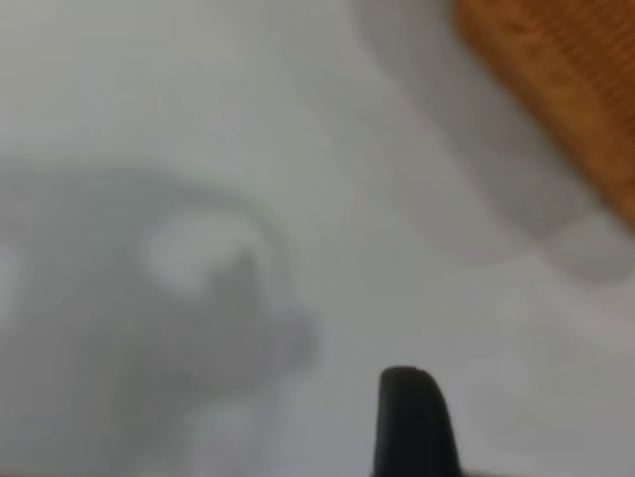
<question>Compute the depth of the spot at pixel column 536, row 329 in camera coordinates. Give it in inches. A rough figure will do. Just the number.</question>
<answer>17</answer>
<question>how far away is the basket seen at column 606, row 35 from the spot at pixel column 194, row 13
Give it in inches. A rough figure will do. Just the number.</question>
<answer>7</answer>
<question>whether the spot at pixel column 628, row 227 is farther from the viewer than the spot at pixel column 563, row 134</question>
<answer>Yep.</answer>
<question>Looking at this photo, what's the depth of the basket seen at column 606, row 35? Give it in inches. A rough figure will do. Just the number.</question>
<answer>16</answer>
